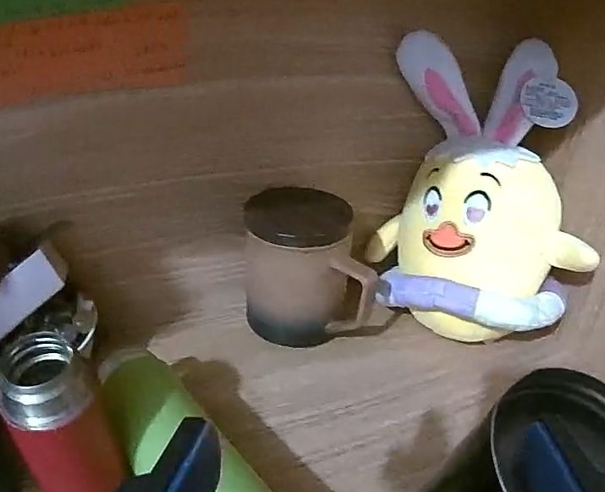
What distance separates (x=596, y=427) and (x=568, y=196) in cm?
37.0

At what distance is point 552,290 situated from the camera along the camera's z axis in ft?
1.384

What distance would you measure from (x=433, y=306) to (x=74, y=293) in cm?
29.4

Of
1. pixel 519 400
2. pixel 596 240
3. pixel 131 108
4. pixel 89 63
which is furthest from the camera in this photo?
pixel 596 240

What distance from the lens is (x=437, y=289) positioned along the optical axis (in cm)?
40.5

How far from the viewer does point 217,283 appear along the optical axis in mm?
494

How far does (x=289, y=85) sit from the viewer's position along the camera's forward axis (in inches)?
16.79

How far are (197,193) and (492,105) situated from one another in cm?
28.1

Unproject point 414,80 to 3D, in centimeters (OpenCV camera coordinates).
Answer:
(9.7, -15.0, 44.4)

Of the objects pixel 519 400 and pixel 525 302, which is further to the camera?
pixel 525 302

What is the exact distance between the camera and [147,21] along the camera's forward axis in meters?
0.357

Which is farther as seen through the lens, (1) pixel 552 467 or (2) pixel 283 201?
(2) pixel 283 201

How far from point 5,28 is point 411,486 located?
44.4 centimetres

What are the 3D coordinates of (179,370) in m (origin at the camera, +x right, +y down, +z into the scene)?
(-0.106, 0.103, 0.423)

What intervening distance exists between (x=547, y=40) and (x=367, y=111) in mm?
191

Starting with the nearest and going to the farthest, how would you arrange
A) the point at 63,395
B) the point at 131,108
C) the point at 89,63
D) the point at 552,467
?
the point at 552,467, the point at 63,395, the point at 89,63, the point at 131,108

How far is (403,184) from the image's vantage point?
1.701ft

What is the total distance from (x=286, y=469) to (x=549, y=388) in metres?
0.256

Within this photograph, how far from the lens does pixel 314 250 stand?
399mm

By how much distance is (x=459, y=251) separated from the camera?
0.413 m

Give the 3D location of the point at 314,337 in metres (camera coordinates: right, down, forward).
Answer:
(0.010, 0.079, 0.448)

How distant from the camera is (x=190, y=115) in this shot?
1.343 feet
